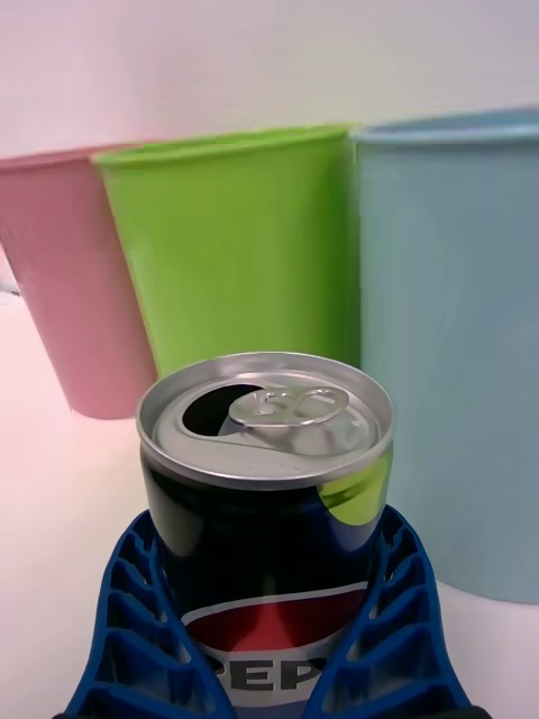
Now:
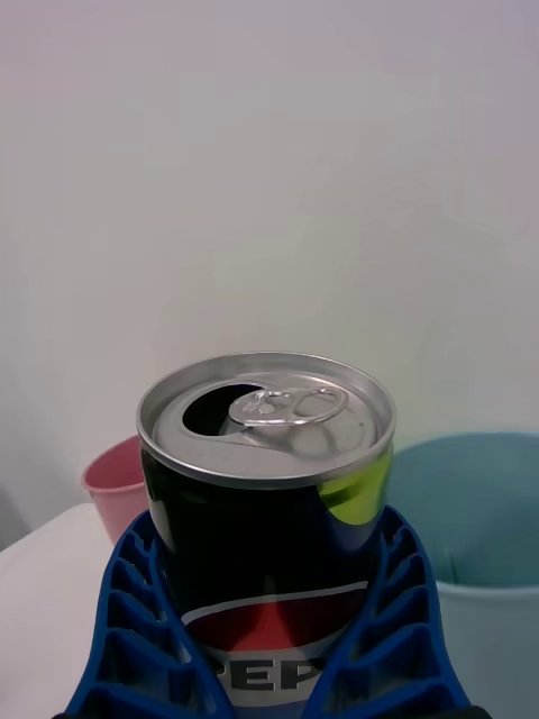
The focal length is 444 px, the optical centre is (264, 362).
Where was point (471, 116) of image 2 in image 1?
out of view
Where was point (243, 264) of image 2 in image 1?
out of view
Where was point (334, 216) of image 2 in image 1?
out of view
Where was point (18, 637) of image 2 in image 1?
out of view
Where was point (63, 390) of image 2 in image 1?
out of view
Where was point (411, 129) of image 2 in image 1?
out of view
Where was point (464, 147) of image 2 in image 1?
out of view
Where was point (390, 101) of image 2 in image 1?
out of view
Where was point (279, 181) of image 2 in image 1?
out of view
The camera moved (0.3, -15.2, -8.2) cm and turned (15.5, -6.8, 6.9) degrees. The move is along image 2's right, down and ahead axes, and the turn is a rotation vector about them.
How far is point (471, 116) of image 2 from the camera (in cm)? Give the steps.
Match in image 1: out of view, so can't triangulate
Depth ≈ 28.3 cm
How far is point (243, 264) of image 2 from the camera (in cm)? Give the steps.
Match in image 1: out of view, so can't triangulate
Depth ≈ 42.8 cm
